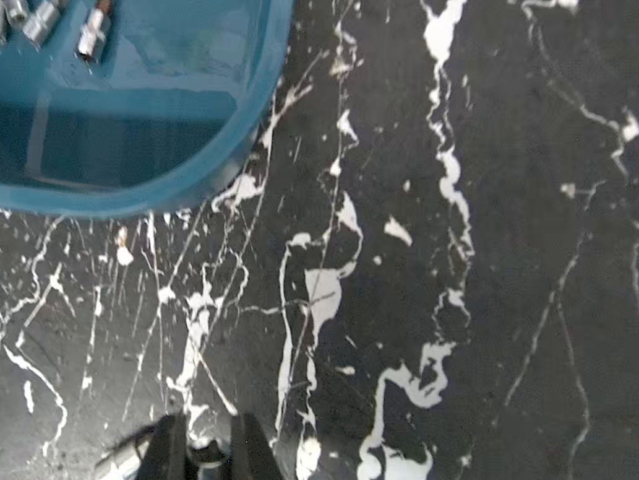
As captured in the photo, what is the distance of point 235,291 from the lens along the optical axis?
0.533ft

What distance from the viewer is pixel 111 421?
0.503 feet

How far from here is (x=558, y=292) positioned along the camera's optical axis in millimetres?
173

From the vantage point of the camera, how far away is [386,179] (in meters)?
0.17

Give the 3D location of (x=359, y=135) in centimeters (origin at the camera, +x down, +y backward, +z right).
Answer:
(-3.9, -17.3, 1.5)

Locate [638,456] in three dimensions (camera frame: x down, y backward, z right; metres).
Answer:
(0.062, -0.170, 0.096)

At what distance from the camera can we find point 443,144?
0.17 metres

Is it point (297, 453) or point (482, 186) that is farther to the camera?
point (482, 186)

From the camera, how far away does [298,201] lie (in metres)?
0.17

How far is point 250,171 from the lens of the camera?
0.550 feet

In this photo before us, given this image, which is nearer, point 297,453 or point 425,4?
point 297,453

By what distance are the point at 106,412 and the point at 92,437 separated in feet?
0.03

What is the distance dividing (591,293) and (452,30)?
0.337 feet

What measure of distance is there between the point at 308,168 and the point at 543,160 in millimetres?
85

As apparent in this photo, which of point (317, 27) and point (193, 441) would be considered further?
point (317, 27)

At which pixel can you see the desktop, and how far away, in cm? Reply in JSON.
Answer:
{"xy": [533, 272], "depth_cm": 17.3}

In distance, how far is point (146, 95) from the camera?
164 mm

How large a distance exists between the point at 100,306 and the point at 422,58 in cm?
16.1

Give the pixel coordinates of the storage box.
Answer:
(19, 200)
